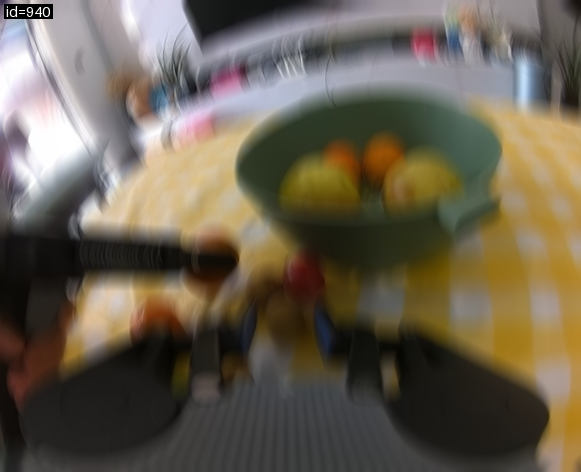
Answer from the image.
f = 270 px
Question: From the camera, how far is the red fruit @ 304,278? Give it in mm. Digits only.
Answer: 180

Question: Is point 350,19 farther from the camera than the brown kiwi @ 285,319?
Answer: Yes.

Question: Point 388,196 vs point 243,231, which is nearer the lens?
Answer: point 388,196

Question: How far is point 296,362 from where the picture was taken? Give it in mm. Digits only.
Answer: 160

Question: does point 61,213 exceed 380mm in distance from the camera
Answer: Yes.

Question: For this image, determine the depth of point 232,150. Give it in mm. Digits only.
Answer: 436

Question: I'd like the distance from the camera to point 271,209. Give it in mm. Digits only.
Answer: 145

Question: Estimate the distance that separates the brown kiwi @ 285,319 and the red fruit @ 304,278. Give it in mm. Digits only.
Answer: 33

